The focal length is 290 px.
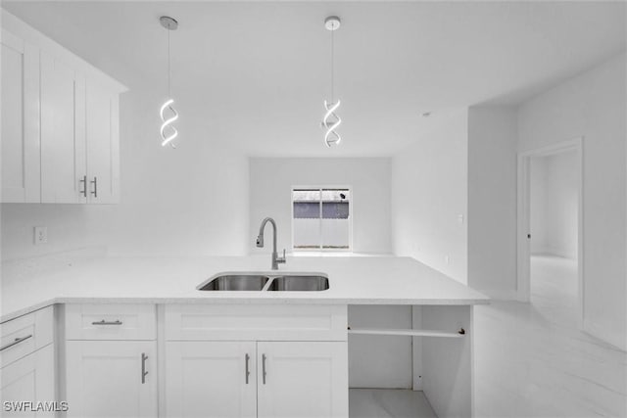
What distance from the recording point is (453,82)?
2.98 meters

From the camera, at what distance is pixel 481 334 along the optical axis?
2898mm

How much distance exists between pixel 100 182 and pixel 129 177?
1050 mm

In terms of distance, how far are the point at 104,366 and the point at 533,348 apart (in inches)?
129

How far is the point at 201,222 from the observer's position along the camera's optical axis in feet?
14.3

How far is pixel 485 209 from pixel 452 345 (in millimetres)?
2813

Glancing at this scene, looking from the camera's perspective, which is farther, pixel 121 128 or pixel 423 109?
pixel 423 109

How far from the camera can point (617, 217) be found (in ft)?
8.28

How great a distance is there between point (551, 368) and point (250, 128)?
4.59 meters

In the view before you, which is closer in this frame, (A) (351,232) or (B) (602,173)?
(B) (602,173)

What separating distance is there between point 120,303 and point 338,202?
640cm

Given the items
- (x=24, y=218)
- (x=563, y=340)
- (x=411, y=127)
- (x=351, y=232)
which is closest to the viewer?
(x=24, y=218)

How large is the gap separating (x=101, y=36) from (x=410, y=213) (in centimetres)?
549

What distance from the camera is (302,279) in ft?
6.28

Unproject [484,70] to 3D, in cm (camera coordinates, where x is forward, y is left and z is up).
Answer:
(273, -163, 132)

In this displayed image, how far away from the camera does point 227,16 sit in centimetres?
189

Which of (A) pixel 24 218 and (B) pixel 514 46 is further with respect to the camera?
(B) pixel 514 46

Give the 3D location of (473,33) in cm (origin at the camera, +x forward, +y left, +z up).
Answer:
(210, -117, 129)

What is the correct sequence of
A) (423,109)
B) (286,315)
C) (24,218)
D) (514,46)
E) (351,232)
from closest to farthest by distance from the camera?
(286,315), (24,218), (514,46), (423,109), (351,232)

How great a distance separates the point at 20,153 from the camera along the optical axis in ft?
4.82

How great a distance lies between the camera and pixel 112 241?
8.70ft

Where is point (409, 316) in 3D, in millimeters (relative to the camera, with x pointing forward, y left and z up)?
(1826, -609, -687)

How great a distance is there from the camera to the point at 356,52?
7.61 feet
